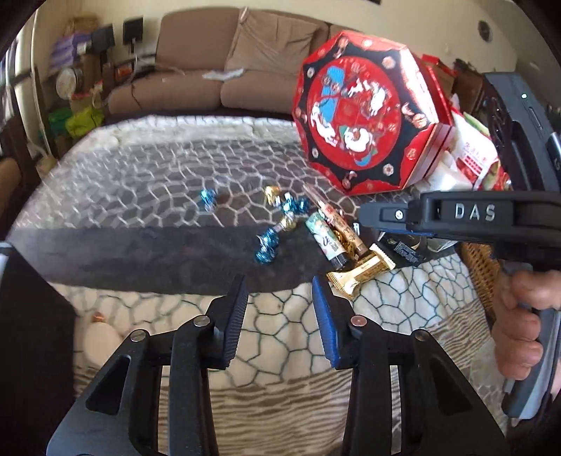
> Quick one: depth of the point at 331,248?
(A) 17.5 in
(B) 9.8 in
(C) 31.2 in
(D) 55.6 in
B
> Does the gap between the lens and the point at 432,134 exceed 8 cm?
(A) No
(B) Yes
B
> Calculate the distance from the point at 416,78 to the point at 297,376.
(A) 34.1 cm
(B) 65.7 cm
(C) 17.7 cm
A
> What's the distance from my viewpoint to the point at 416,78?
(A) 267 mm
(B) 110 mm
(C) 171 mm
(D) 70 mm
C
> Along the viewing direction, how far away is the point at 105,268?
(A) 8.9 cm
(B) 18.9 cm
B
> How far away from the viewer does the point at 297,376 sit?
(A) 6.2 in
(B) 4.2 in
A
